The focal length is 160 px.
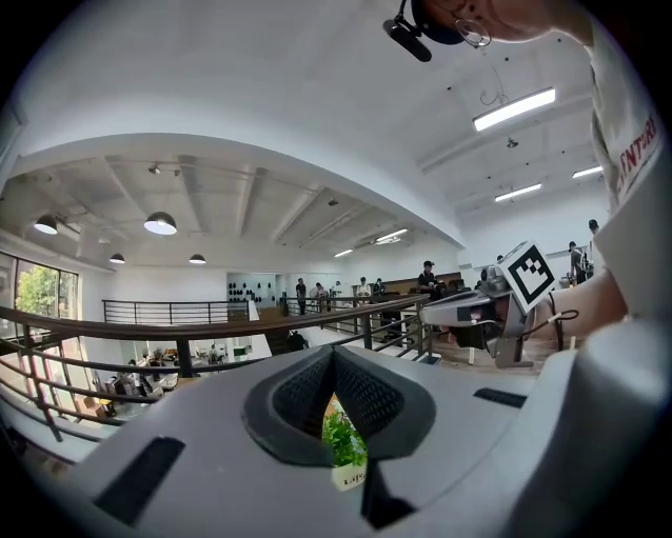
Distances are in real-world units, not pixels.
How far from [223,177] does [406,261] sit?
240.36 inches

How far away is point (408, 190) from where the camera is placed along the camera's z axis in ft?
7.303

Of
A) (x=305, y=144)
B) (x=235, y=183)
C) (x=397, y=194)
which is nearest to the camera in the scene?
(x=305, y=144)

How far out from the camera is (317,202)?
13.452ft

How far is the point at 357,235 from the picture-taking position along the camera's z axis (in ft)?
20.617

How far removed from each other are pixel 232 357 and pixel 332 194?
6.990m

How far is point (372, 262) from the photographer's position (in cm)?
635.1

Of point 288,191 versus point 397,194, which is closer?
point 397,194

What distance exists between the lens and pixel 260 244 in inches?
238.99

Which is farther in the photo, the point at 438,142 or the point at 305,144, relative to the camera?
the point at 438,142

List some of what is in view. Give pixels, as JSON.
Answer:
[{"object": "flower", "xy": [343, 440]}]

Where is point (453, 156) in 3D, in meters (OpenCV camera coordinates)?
(2.253, -2.154, 2.265)

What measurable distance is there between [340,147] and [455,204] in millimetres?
4347

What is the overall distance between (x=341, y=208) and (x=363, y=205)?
0.691 meters

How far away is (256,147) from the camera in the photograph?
905 millimetres

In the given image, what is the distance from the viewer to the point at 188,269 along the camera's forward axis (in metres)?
4.566

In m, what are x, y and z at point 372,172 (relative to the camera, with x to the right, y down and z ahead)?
(0.433, -1.149, 1.694)

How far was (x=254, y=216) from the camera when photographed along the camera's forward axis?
183.75 inches
